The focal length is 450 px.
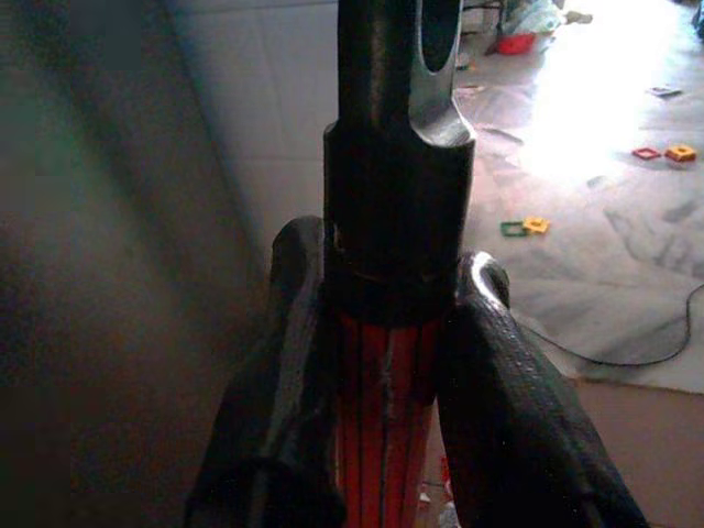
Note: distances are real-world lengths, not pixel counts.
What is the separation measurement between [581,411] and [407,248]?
3.4 cm

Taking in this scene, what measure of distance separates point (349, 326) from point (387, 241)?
1.9 centimetres

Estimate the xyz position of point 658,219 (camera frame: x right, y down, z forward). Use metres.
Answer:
(0.894, -0.127, 1.317)

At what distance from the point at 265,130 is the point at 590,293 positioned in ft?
2.87

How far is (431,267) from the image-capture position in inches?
2.80

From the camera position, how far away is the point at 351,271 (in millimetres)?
73

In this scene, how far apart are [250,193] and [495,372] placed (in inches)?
32.63

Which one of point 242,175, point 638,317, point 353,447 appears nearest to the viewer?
point 353,447

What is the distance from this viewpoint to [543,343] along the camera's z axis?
39.83 inches

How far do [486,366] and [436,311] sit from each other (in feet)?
0.04

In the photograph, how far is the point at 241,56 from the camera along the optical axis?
2.251ft

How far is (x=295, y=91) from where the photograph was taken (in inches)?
27.42

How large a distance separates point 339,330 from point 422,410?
27mm

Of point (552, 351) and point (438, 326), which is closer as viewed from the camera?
point (438, 326)

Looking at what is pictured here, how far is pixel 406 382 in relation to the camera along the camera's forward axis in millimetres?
83

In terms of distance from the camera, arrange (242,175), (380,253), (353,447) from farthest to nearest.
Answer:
(242,175), (353,447), (380,253)

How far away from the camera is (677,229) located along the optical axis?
1.28m

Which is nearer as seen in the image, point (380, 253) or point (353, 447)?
point (380, 253)

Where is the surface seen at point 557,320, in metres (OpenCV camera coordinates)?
(0.479, 0.138, 1.062)

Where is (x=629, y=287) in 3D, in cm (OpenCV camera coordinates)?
(68.8, 6.3, 112.0)

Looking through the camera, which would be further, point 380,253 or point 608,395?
point 608,395

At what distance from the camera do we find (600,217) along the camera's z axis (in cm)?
135.9

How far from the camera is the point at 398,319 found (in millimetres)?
74
